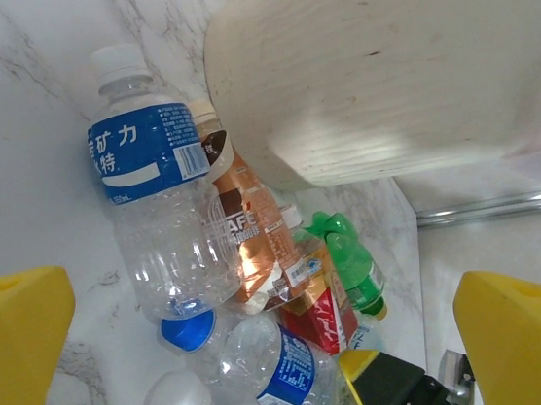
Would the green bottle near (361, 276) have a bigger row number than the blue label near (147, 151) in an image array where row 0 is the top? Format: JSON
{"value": "yes"}

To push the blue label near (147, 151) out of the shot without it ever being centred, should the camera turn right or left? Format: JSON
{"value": "right"}

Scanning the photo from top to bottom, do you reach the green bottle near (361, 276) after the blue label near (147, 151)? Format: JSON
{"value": "yes"}

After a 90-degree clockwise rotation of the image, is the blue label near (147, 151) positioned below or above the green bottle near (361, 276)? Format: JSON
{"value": "above"}

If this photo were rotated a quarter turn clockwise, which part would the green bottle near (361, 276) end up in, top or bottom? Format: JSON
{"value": "bottom"}

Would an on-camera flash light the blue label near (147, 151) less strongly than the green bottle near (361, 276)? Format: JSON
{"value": "no"}

